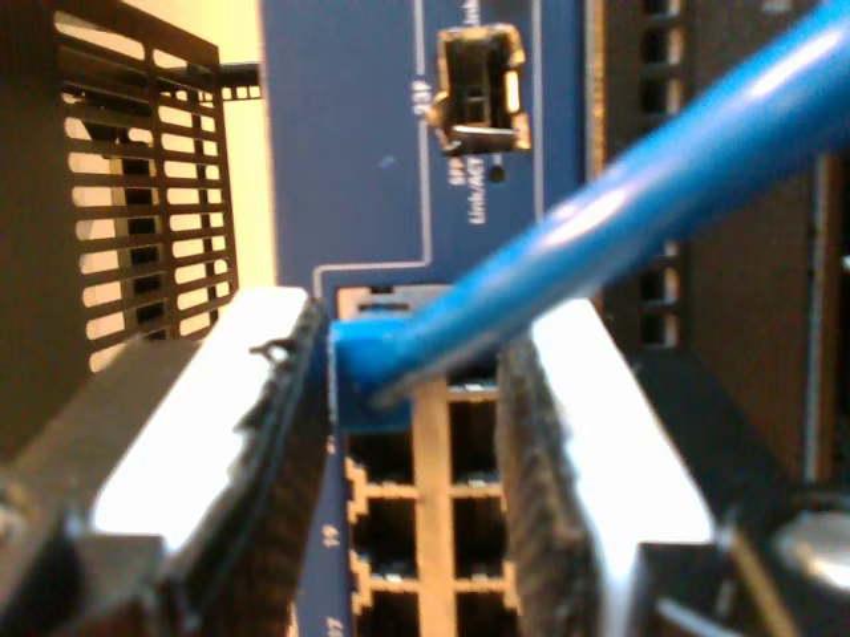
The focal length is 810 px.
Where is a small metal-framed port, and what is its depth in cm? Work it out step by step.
Position in the image: (476, 116)
Edges: (472, 27), (481, 153)
Size in the image = √((481 − 472)² + (153 − 27)²) = 126 px
Actual size ≈ 1.6 cm
Distance = focal length × actual size ÷ size in the image = 810 × 1.6 ÷ 126 = 10.3 cm
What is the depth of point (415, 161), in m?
0.112
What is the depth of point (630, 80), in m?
0.098
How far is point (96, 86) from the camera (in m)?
0.359
